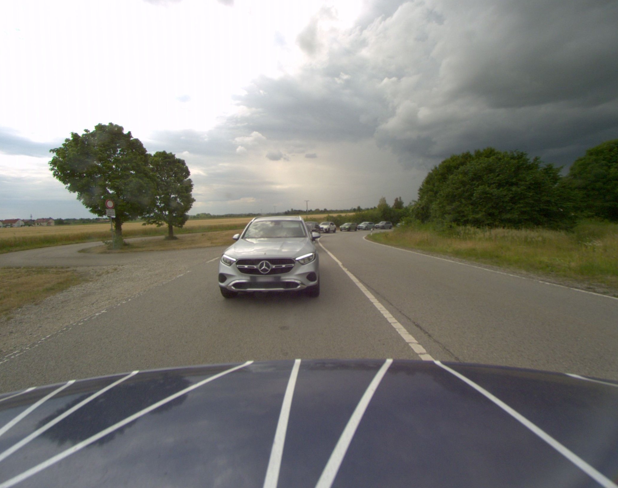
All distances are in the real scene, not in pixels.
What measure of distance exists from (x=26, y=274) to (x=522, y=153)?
94.3ft

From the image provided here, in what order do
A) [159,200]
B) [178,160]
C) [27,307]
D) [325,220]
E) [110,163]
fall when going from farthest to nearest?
1. [325,220]
2. [178,160]
3. [159,200]
4. [110,163]
5. [27,307]

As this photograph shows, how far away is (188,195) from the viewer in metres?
23.3

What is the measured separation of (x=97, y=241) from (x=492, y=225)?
1351 inches

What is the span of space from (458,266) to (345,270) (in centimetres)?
414

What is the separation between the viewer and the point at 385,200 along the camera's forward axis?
237 ft

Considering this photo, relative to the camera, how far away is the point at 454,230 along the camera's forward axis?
18.9 meters

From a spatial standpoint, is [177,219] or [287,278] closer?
[287,278]

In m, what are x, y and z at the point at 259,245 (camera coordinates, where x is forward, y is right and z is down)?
(5.89, -1.11, 0.01)

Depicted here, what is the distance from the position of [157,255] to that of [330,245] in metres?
10.6

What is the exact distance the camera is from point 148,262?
38.3ft

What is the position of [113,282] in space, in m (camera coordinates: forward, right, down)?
(8.19, -6.04, 1.17)

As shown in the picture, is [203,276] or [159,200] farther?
[159,200]

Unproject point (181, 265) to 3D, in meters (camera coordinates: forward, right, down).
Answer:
(10.47, -5.02, 0.84)

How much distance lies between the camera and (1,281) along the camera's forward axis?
894 centimetres

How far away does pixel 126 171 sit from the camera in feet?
55.8

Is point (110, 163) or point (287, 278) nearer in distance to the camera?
point (287, 278)

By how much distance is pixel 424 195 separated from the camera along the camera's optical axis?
31057 millimetres

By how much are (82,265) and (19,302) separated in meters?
6.27

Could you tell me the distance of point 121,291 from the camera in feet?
23.2

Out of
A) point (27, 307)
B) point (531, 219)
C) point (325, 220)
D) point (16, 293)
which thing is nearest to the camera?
point (27, 307)

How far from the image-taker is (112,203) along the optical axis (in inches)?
644

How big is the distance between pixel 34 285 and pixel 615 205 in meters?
51.0
